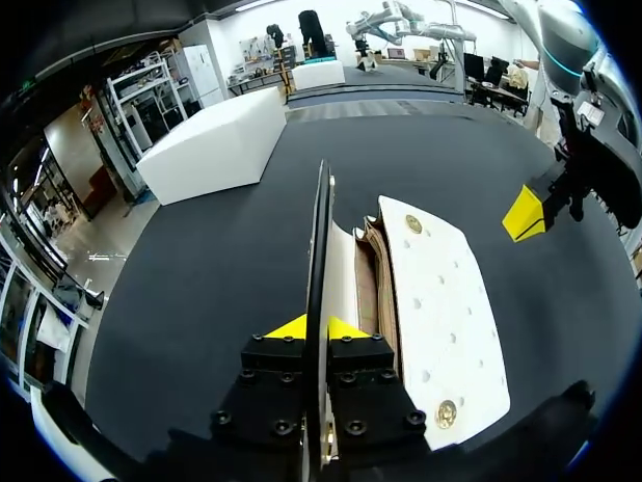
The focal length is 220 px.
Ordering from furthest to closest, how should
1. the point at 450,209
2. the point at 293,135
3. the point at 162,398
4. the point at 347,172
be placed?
the point at 293,135, the point at 347,172, the point at 450,209, the point at 162,398

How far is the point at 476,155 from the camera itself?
413 millimetres

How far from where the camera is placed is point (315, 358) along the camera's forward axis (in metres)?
0.086

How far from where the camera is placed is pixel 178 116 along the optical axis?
2654 millimetres

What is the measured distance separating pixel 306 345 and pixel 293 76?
1555 millimetres

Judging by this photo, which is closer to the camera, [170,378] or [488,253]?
[170,378]

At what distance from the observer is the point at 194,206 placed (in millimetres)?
445

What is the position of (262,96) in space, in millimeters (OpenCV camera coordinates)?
(-161, -402, 498)

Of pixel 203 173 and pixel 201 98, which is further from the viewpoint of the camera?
pixel 201 98

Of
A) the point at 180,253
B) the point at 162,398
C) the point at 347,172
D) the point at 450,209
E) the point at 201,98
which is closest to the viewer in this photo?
the point at 162,398

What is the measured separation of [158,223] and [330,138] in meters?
0.500

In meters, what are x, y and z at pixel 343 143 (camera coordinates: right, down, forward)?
(0.057, -0.243, 0.512)

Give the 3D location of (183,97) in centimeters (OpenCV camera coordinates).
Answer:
(-244.9, -257.9, 272.2)

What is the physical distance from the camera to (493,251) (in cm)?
24.8

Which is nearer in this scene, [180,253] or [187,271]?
[187,271]

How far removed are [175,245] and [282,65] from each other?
4855 millimetres

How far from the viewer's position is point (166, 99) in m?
2.414

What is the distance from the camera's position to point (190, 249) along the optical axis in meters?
0.350

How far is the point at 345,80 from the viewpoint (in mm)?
1232

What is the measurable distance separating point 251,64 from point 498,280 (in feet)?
18.374

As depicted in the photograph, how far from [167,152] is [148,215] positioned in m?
2.559

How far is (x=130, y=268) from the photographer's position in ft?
1.148

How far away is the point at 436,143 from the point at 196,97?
170.88 inches
